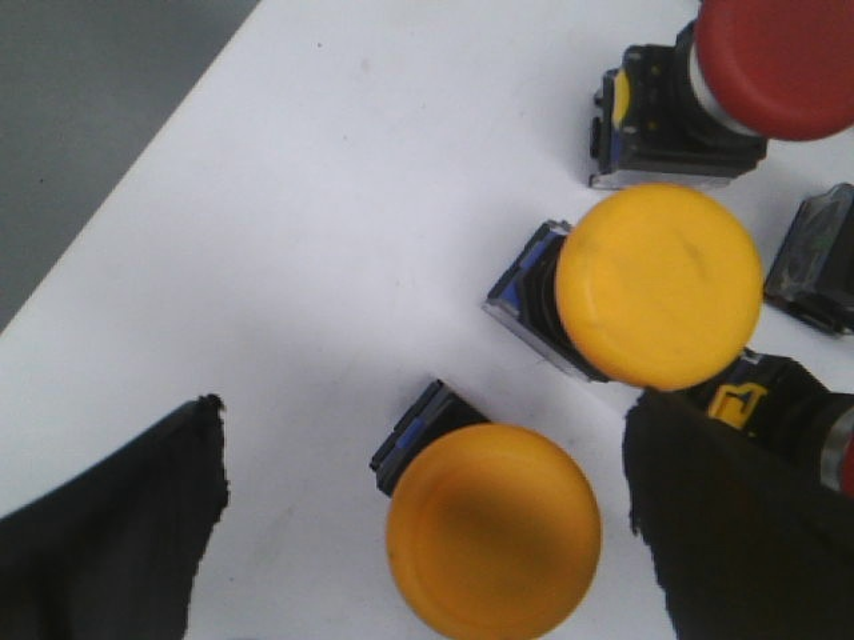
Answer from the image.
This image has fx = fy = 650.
Sliding the red button at 775,59 over to the yellow button at 659,274 would move it in the image in this vertical direction: down.
To be horizontally centred in the photo, the red button at 775,59 would need to move left.
